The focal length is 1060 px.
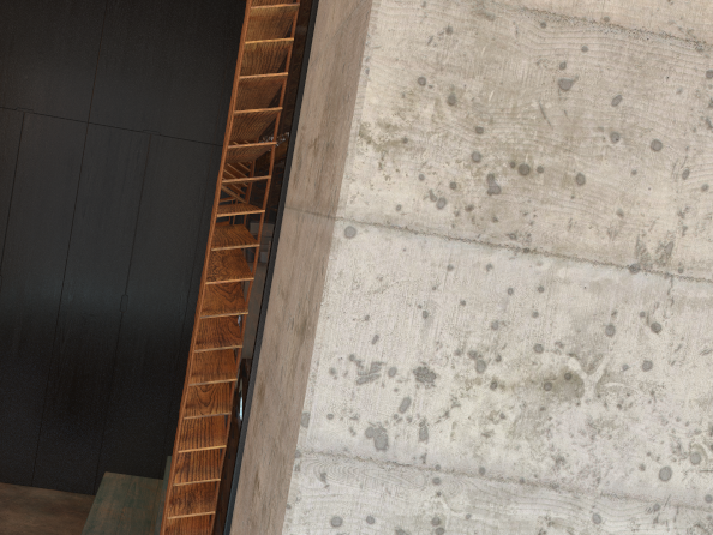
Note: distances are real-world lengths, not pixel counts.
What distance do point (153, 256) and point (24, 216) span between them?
0.77 metres

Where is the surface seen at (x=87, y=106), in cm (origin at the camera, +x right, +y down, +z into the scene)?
(-156, -93, 610)

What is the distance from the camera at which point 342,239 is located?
90 centimetres

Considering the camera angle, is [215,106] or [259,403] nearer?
[259,403]

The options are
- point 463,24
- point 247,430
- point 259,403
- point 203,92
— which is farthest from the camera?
point 203,92

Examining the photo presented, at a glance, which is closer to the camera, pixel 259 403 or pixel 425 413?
pixel 425 413

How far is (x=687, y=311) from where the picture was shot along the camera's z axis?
0.94 metres

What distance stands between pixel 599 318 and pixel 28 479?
5.82 m

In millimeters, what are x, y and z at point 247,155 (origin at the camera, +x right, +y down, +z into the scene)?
(-204, -211, 1993)

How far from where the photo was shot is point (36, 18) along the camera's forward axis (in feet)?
19.8

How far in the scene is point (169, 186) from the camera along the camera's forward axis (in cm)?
620

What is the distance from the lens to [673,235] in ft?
3.07

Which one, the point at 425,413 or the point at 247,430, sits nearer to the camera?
the point at 425,413

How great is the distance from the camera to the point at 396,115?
0.90 m

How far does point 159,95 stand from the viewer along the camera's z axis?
6.15 metres

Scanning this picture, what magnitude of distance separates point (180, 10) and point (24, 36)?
0.90m

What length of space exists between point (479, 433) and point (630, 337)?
156mm

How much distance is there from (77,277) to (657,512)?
5.54 metres

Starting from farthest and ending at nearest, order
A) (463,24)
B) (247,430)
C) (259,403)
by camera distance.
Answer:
(247,430) → (259,403) → (463,24)

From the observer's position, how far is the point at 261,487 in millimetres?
1187

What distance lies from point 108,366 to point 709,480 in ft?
18.3

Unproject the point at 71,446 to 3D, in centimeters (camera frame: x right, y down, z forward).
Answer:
(-169, 106, 622)

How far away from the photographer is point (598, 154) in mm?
922
